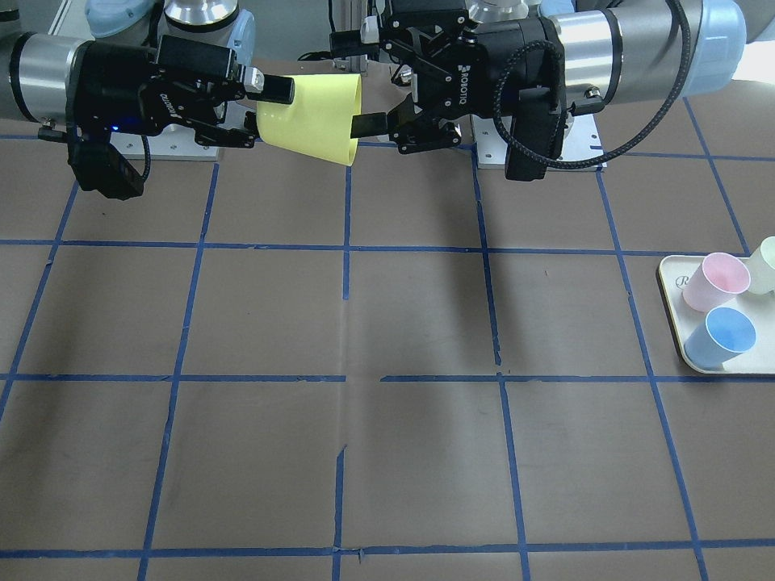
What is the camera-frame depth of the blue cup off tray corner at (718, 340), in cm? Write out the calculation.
Edge pixels: (693, 366), (744, 315)
Real size ≈ 10.5 cm
Size in the image = √((744 − 693)² + (366 − 315)²) = 72 px
Focal length ≈ 560 px
Depth = focal length × real size / size in the image = 560 × 10.5 / 72 = 81.7 cm
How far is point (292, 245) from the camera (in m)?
0.963
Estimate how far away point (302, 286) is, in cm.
93.1
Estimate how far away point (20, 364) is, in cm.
83.5
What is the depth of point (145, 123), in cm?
48.7
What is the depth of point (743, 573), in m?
0.743
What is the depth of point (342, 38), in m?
0.426
